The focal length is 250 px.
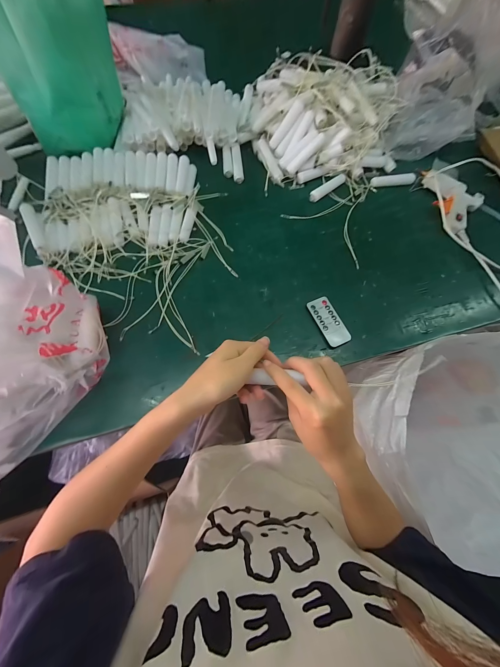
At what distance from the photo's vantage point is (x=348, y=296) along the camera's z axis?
0.43 meters

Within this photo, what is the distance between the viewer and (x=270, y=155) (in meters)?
0.51

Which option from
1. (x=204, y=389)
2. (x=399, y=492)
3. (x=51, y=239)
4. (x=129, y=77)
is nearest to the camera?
(x=204, y=389)

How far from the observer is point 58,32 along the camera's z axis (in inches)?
14.91

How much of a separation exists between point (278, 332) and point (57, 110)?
1.797ft

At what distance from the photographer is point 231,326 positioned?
15.79 inches

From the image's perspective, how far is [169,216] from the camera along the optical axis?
45.8cm

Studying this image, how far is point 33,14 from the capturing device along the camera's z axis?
35.9cm

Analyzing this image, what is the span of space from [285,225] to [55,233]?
40.7cm

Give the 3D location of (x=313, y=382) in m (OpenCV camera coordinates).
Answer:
(0.065, 0.051, 0.257)

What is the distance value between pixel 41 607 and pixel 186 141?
0.71 meters

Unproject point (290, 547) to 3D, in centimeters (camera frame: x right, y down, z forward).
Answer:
(4.9, 25.4, 29.8)

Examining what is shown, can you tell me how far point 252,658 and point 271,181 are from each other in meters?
0.64

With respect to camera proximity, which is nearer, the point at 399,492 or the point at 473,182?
the point at 399,492

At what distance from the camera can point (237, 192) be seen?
50.5 centimetres

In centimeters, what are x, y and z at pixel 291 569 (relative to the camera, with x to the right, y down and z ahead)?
(4.3, 24.3, 25.8)

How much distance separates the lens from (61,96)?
430mm

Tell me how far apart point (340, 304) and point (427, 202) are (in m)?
0.31

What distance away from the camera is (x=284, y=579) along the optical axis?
0.806 feet

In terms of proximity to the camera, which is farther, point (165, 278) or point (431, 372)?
point (431, 372)

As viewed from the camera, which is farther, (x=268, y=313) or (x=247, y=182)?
(x=247, y=182)

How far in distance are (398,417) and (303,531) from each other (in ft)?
0.68

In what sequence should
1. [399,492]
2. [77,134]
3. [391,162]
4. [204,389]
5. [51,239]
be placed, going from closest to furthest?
[204,389], [399,492], [51,239], [77,134], [391,162]
